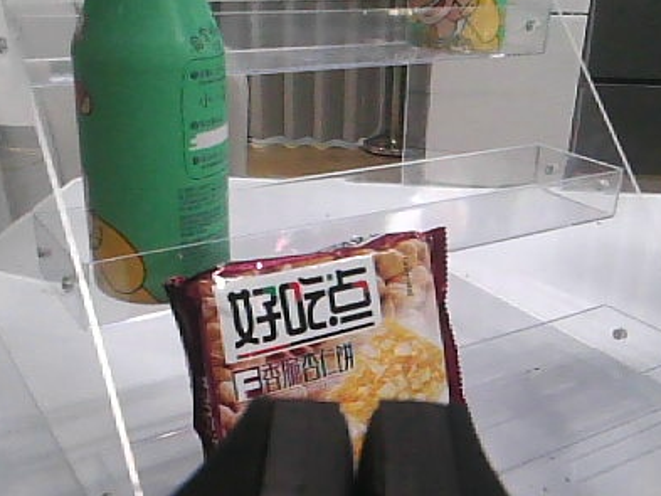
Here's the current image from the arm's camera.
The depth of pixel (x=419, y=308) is 397 mm.
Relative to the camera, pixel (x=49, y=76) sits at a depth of 413 mm.
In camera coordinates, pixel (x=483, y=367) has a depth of 538 mm.
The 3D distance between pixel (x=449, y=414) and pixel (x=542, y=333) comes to 494 mm.
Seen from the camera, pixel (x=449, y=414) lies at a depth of 111 mm.
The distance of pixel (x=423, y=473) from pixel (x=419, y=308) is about 304 mm.
